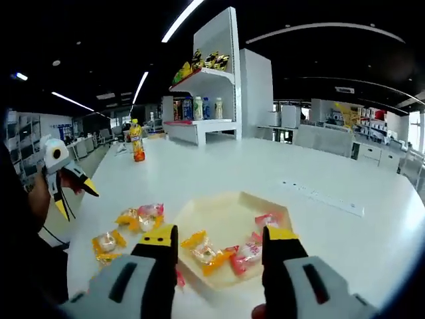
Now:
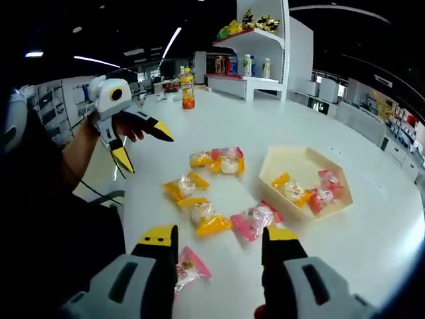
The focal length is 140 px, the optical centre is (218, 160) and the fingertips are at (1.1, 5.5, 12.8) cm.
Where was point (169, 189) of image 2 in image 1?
[94, 245]
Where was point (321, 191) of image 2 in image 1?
[245, 248]
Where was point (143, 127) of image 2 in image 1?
[78, 183]
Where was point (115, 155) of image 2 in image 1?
[57, 206]
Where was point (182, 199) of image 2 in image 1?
[102, 254]
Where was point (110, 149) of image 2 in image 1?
[54, 201]
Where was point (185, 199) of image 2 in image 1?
[101, 254]
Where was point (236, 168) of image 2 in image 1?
[152, 227]
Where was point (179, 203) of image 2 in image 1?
[98, 258]
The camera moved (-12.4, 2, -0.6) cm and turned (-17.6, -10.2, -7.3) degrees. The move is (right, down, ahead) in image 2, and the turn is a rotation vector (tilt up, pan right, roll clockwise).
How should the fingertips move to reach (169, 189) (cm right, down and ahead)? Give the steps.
In image 1: (94, 245)
Lens distortion: too large to triangulate
Depth by eye ~ 21.7 cm
Right of the camera ~ -8.1 cm
Down from the camera ~ 4.8 cm
Offset = (right, down, depth) - fingertips = (-8.1, 4.8, 21.7) - (1.1, 5.5, 12.8) = (-9.2, -0.7, 8.9) cm
If I closed now, would that point be between the fingertips? no
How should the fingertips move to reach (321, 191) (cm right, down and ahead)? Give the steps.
In image 1: (245, 248)
Lens distortion: too large to triangulate
Depth by eye ~ 19.2 cm
Right of the camera ~ 18.0 cm
Down from the camera ~ 5.5 cm
Offset = (right, down, depth) - fingertips = (18.0, 5.5, 19.2) - (1.1, 5.5, 12.8) = (16.9, 0.0, 6.4) cm
If I closed now, would that point be between the fingertips? no
